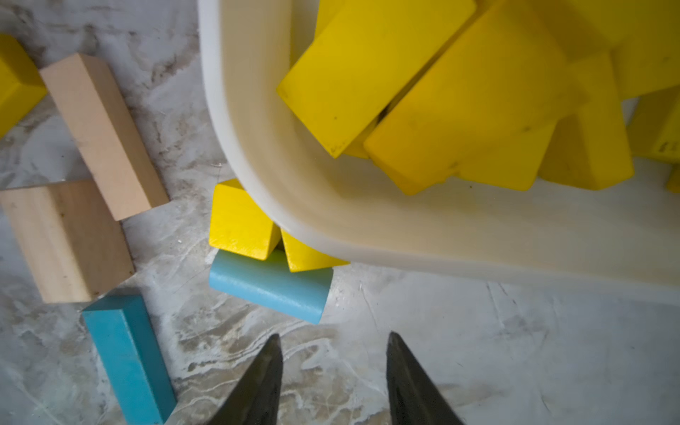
**Question:** From the camera's view, is it false that the small yellow block at (244,232) is to the right of the gripper?
**Answer:** yes

**Question:** An arrow drawn on the photo from the small yellow block at (244,232) to the yellow cube at (586,161) points which way horizontally, left or right?
**Answer:** right

